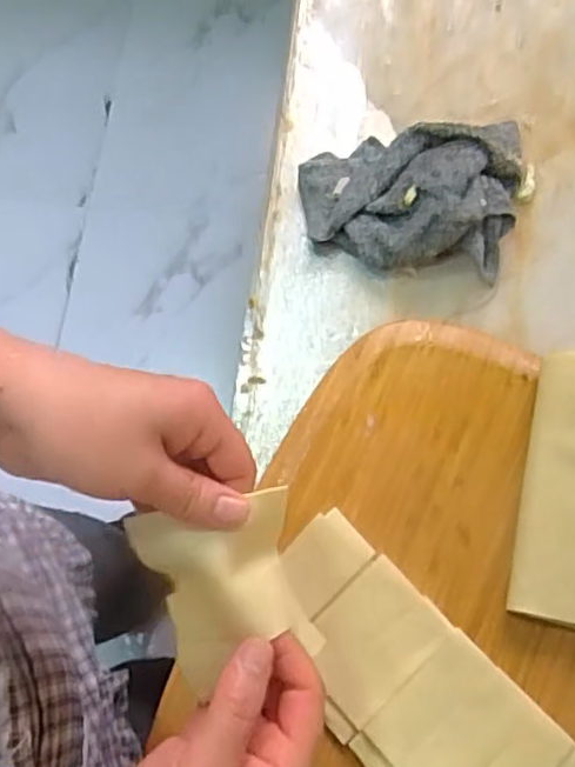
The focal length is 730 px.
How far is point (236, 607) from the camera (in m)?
0.319
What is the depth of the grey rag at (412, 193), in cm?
50.4
